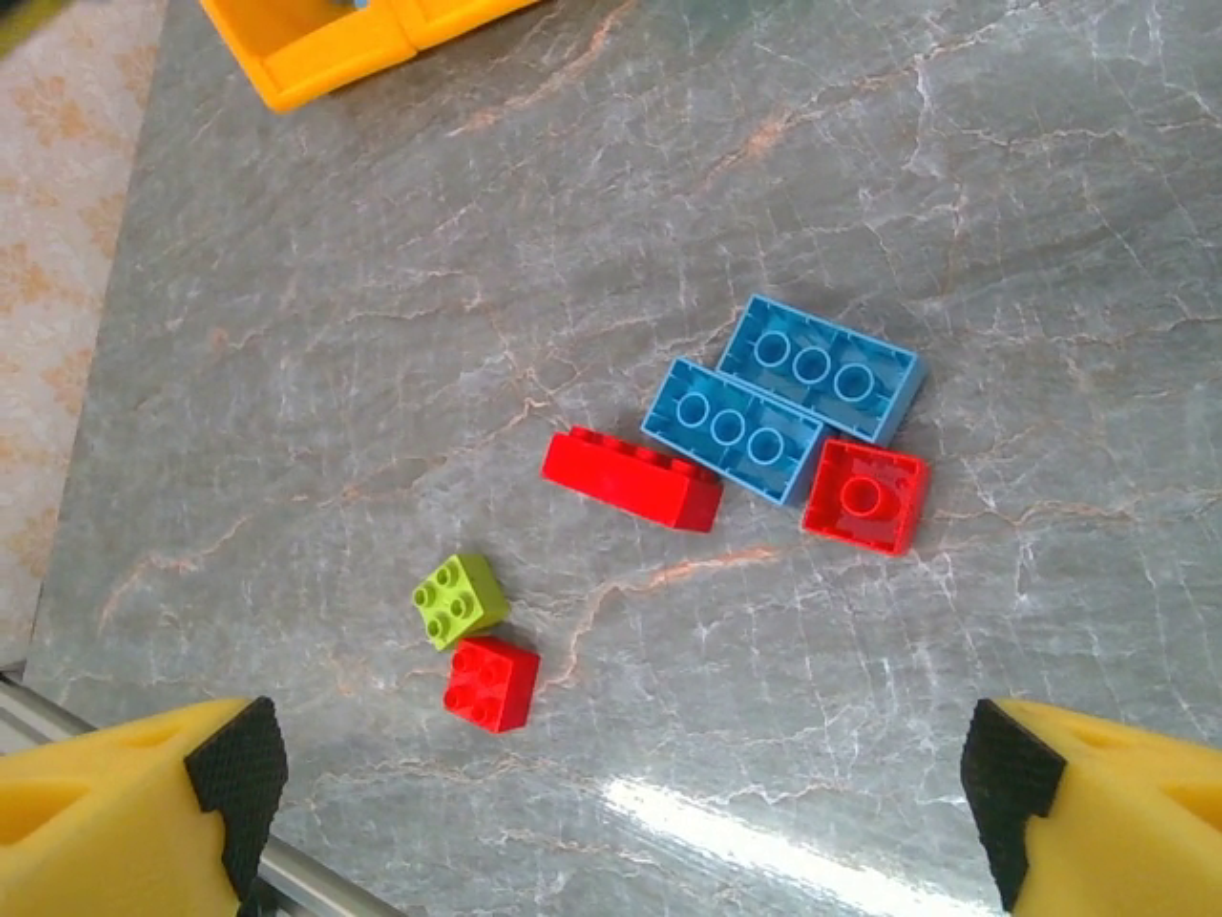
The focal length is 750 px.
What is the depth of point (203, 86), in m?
0.554
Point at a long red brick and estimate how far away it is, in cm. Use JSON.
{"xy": [631, 478], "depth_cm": 27.7}
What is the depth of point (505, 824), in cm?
32.0
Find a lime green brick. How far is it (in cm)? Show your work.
Location: (461, 600)
Edge pixels: (422, 618), (496, 579)
Size in the image = √((496 - 422)² + (618 - 579)²) = 84 px
Actual size ≈ 3.8 cm
Distance from the camera = focal length × actual size / size in the image = 750 × 3.8 / 84 = 33.9 cm
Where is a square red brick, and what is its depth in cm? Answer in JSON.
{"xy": [863, 495], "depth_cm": 24.5}
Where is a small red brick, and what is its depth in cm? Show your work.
Location: (493, 684)
Edge pixels: (481, 728), (500, 641)
Size in the image = √((500 - 481)² + (728 - 641)²) = 89 px
Actual size ≈ 3.6 cm
Distance from the camera = focal length × actual size / size in the image = 750 × 3.6 / 89 = 30.3 cm
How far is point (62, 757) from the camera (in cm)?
7.3
